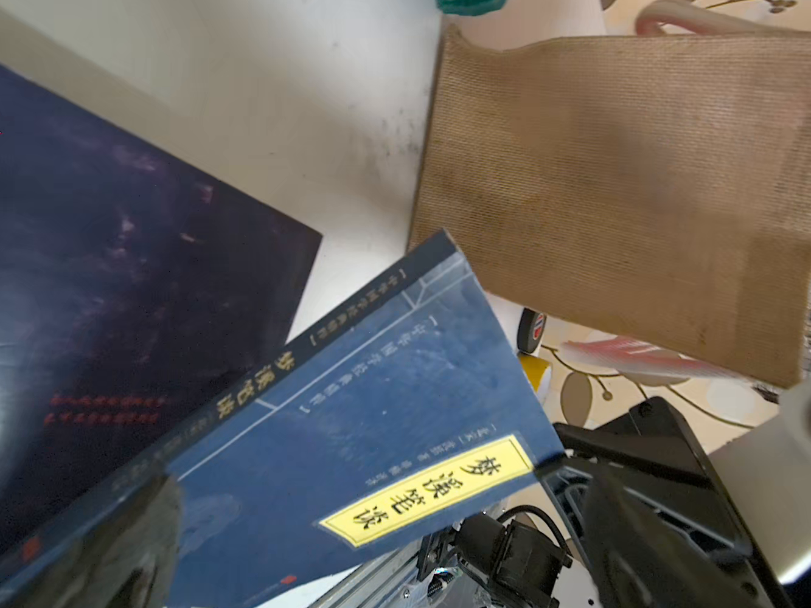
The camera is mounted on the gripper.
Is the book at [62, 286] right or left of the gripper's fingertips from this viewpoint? Left.
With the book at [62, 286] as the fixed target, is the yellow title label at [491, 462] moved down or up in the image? Up.
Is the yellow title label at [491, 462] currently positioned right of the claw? Yes.
